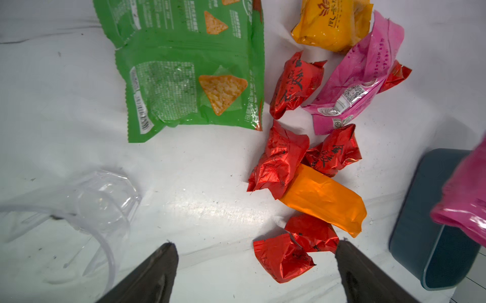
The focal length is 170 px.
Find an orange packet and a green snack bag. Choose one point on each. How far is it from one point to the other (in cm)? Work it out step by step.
Orange packet: pixel (316, 196), depth ≈ 21.1 cm
Green snack bag: pixel (189, 55), depth ≈ 13.3 cm
Gap across the image ≈ 17.9 cm
Depth gap = 21.1 - 13.3 = 7.8 cm
Distance = √(gap across the image² + depth gap²) = √(17.9² + 7.8²) = 19.5 cm
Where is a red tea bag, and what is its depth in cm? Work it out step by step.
Location: (282, 257)
Edge pixels: (264, 268), (297, 244)
Size in the image = √((297 - 264)² + (268 - 244)²) = 41 px
Physical size ≈ 5.2 cm
Distance from the camera = focal length · physical size / size in the image = 170 · 5.2 / 41 = 21.6 cm
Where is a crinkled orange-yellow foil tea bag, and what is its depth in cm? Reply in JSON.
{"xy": [333, 25], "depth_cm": 17.8}
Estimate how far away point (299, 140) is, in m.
0.206
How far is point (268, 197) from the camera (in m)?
0.234
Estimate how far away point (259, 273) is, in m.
0.257
